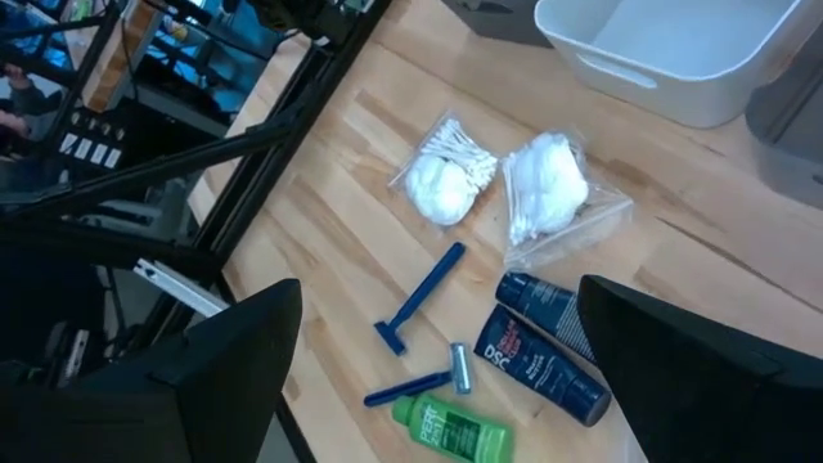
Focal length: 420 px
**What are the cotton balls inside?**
The cotton balls are inside clear plastic bags.

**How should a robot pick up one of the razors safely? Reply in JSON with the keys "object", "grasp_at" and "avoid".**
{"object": "razor", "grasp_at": "middle of the handle", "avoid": "the blade head"}

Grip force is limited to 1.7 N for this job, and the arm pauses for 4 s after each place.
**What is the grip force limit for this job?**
The grip force limit is 1.7 N.

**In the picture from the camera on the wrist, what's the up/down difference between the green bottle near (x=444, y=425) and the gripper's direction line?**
Looks like 19.1 centimeters down.

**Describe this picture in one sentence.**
A wrist camera looks down at a wooden table holding razors, dark blue tubes, a green bottle, bags of cotton items and some plastic bins, with dark gripper fingers at the edges.

